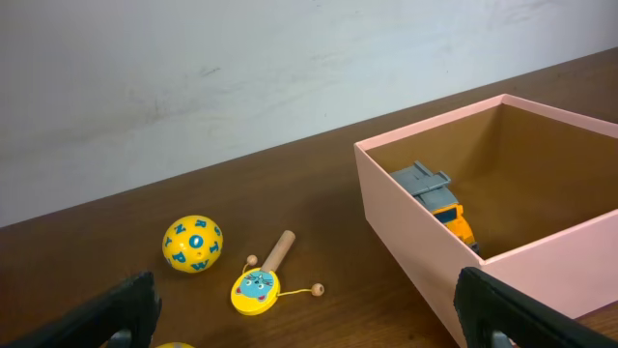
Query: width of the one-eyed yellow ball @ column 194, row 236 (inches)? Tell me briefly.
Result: Around 2.4in, I'd say.
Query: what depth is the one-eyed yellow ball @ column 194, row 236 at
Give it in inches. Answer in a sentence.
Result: That's 13.0in.
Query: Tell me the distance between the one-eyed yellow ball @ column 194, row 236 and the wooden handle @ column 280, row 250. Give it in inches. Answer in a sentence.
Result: My estimate is 3.7in.
